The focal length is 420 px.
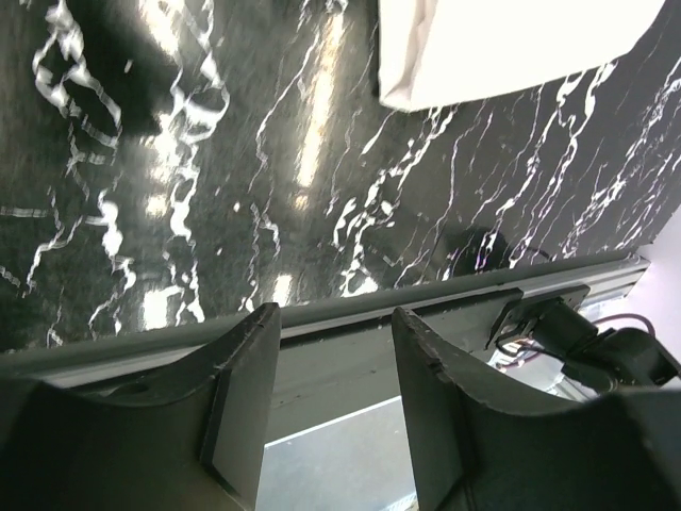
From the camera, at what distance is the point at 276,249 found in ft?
0.868

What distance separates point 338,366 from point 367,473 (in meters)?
0.274

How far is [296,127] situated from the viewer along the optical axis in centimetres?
22.3

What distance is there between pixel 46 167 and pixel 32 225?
2.9 cm

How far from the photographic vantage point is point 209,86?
0.189m

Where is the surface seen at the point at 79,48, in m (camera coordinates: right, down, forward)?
(-0.101, -0.081, 0.157)

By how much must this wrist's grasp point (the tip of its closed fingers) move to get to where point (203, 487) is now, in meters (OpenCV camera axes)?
(-0.022, 0.021, -0.077)

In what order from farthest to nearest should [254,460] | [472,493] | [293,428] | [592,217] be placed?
[592,217], [293,428], [254,460], [472,493]

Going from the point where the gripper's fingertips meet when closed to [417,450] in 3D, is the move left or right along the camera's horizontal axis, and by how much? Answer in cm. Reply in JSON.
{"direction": "right", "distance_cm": 2.1}

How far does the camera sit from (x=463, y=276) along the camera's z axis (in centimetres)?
41.1

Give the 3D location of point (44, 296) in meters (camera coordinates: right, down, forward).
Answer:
(-0.148, 0.018, 0.204)

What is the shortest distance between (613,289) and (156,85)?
752 millimetres

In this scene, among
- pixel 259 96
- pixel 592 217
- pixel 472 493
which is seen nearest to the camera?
pixel 472 493

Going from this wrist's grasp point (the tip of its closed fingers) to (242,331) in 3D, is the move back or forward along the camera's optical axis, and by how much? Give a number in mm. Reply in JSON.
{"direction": "back", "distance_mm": 39}

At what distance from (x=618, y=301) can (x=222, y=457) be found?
2.769 ft

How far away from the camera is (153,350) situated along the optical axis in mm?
261

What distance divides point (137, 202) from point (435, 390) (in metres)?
0.175

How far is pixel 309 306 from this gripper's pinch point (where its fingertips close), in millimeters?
168

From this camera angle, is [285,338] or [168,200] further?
[285,338]

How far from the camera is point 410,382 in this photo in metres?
0.117

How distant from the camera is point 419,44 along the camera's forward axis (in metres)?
0.209

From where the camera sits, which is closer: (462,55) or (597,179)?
(462,55)

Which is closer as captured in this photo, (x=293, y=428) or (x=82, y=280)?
(x=82, y=280)

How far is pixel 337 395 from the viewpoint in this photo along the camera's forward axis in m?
0.400

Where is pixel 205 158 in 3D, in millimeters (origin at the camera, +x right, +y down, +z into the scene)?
(-68, -51, 207)

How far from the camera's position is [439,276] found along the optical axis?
1.256ft

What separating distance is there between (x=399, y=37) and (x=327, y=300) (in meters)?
0.186
